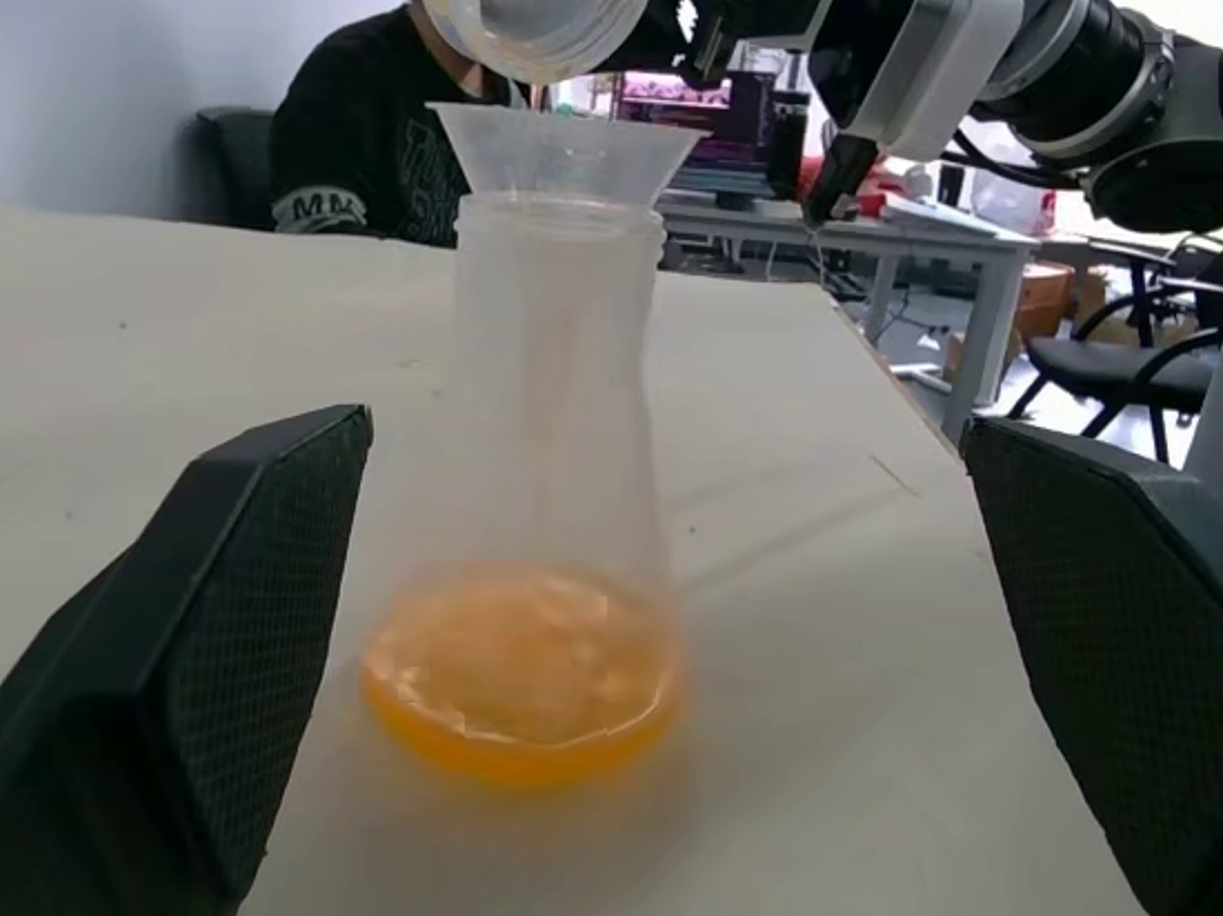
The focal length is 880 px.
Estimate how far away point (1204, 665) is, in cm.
6.3
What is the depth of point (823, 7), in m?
0.215
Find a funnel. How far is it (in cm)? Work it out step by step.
Location: (541, 154)
Endpoints: (454, 148), (680, 163)
Size in pixels = √((680 - 454)² + (163 - 148)²) = 226 px
Physical size ≈ 4.2 cm
Distance = focal length × physical size / size in pixels = 880 × 4.2 / 226 = 16.4 cm
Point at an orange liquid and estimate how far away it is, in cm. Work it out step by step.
Location: (521, 676)
Endpoints: (363, 678), (679, 678)
Size in pixels = 679 - 363 = 316 px
Physical size ≈ 8.0 cm
Distance = focal length × physical size / size in pixels = 880 × 8.0 / 316 = 22.3 cm
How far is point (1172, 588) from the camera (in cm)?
6.6
